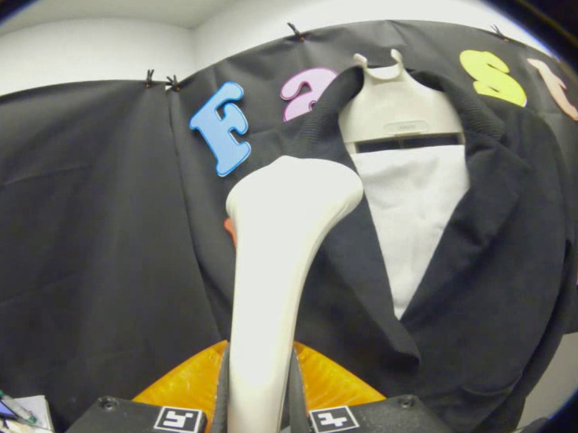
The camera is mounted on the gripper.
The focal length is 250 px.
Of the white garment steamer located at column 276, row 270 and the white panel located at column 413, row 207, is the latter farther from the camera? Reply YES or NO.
YES.
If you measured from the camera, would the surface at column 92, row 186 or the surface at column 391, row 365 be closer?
The surface at column 391, row 365.
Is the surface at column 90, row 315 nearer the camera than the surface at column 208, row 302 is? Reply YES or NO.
YES.
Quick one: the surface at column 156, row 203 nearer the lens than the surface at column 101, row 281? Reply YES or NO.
NO.
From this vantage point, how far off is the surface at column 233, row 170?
Approximately 81.3 cm.
